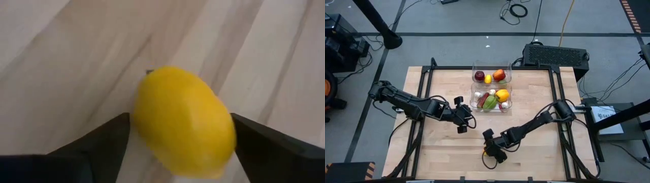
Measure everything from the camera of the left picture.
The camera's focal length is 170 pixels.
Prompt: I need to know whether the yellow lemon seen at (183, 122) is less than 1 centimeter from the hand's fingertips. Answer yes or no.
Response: no

